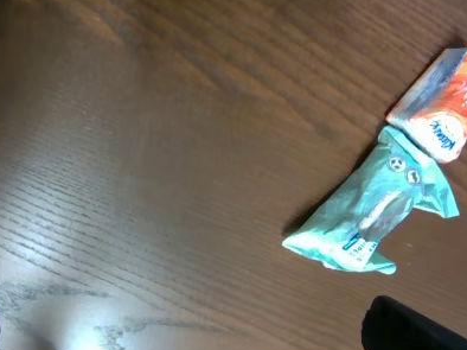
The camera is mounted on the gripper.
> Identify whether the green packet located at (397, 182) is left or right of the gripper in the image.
right
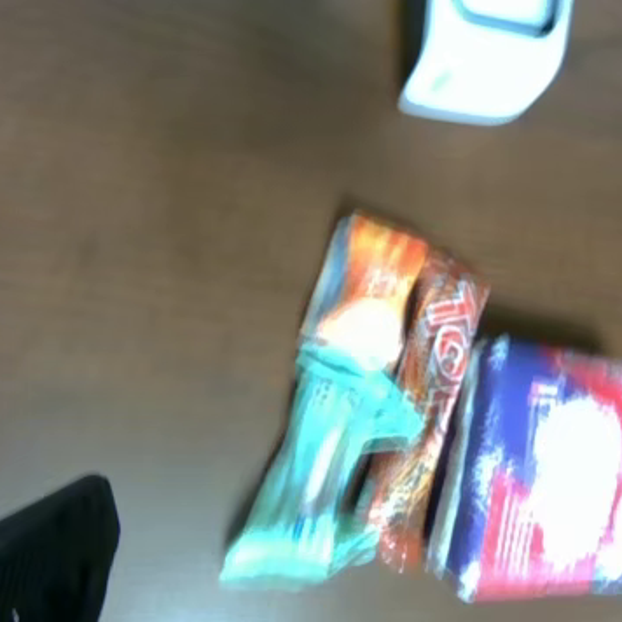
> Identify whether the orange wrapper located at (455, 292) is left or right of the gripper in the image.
right
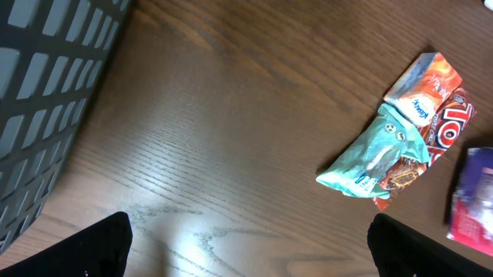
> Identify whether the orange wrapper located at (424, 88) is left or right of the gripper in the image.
right
